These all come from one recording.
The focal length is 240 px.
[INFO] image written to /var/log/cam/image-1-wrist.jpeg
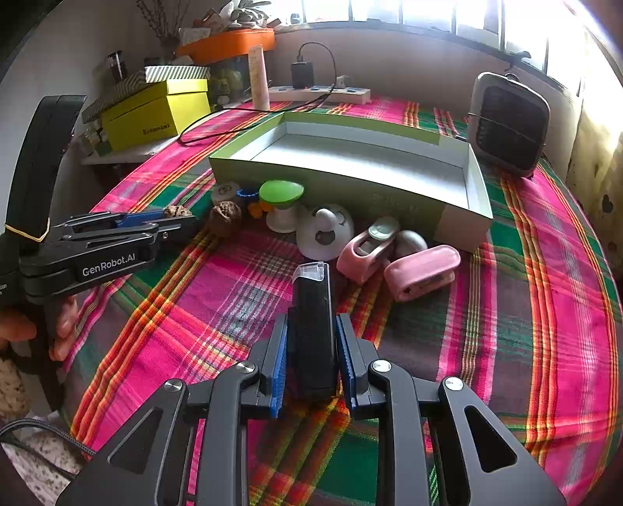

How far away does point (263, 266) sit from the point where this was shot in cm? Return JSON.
{"value_cm": 16.0}
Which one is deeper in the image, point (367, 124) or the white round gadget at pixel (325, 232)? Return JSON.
{"value": "point (367, 124)"}
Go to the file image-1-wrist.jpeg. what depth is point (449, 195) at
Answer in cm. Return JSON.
{"value_cm": 19.6}
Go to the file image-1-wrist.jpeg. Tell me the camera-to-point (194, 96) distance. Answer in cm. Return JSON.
{"value_cm": 40.3}
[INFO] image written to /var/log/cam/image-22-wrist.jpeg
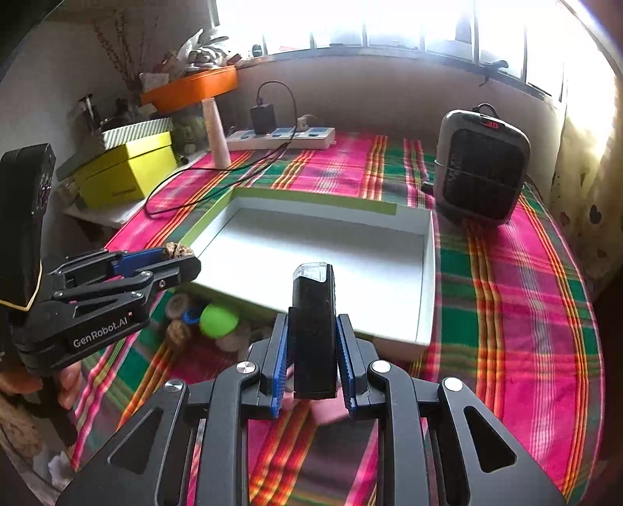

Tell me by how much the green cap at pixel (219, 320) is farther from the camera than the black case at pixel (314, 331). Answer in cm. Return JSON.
{"value_cm": 6.2}
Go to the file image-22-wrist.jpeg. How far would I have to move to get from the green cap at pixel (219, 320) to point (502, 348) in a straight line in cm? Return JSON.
{"value_cm": 23.8}
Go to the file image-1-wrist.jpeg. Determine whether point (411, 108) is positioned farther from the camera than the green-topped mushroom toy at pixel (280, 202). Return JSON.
{"value": true}
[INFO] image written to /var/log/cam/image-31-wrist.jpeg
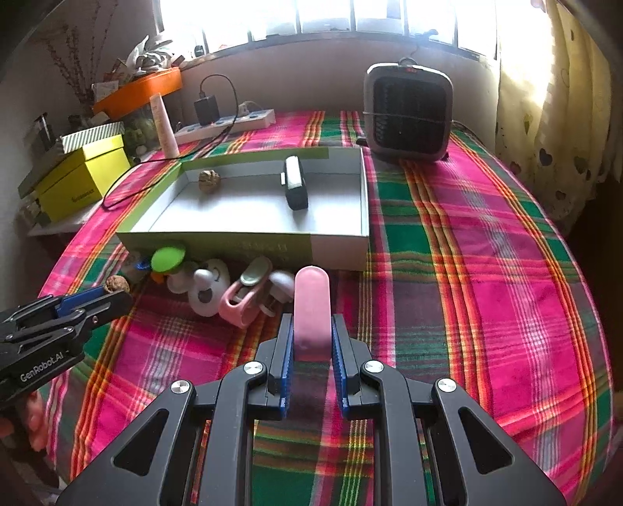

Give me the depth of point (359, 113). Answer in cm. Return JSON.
{"value_cm": 47.4}
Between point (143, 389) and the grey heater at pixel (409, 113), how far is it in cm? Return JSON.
{"value_cm": 38.4}
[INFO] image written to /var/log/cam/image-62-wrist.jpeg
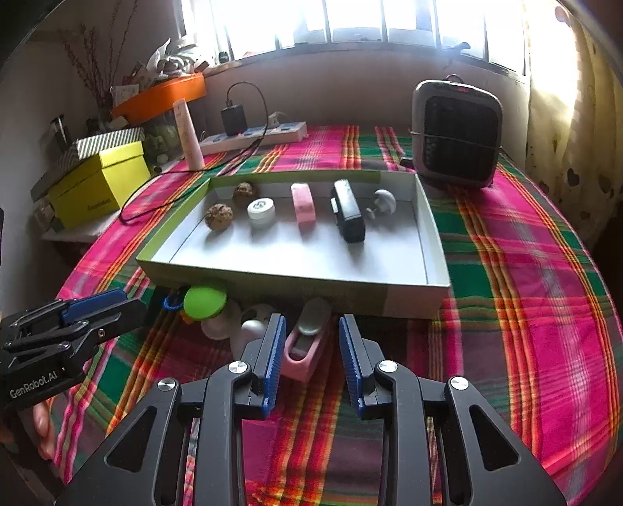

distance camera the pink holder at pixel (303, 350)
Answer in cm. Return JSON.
{"value_cm": 12.4}
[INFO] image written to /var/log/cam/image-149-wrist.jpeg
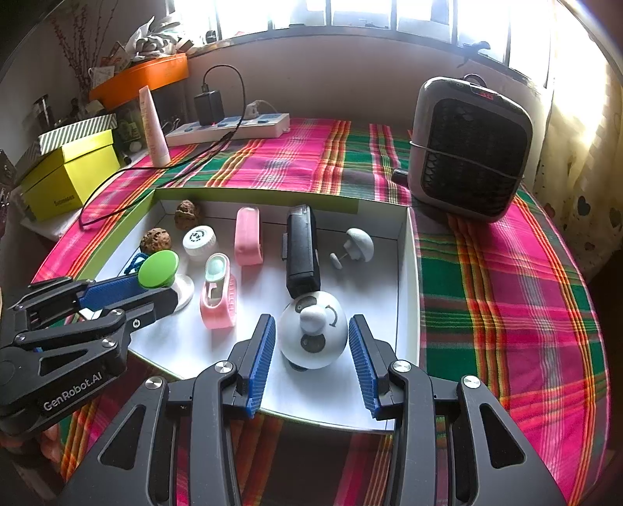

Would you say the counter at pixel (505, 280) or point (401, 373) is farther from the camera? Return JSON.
{"value": "counter at pixel (505, 280)"}
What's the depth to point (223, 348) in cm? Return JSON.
{"value_cm": 13.4}
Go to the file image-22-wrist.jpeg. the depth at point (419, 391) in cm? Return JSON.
{"value_cm": 6.8}
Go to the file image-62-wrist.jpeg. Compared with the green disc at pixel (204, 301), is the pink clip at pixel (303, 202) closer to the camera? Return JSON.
{"value": false}
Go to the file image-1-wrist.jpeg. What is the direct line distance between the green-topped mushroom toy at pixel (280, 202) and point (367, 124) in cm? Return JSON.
{"value_cm": 17.7}
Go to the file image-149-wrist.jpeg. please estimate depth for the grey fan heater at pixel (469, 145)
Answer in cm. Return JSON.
{"value_cm": 15.3}
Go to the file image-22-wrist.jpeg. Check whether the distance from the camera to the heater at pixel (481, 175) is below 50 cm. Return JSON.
{"value": true}
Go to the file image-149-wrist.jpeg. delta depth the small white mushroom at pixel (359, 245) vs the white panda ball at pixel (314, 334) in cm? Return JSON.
{"value_cm": 5.0}
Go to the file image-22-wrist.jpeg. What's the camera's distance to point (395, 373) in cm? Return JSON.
{"value_cm": 7.4}
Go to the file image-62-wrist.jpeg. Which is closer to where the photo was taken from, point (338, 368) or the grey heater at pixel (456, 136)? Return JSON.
{"value": "point (338, 368)"}
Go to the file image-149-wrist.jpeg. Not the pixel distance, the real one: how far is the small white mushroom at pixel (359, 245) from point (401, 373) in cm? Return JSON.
{"value_cm": 9.8}
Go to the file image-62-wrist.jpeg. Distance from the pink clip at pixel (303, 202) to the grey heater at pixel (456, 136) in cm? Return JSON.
{"value_cm": 19.8}
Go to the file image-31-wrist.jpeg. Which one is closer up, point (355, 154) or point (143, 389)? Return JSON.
{"value": "point (143, 389)"}
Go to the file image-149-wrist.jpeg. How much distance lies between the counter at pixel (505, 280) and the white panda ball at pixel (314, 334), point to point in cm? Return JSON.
{"value_cm": 17.8}
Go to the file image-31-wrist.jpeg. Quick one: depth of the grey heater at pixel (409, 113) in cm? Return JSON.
{"value_cm": 23.7}
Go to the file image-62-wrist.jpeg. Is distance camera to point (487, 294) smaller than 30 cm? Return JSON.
{"value": true}
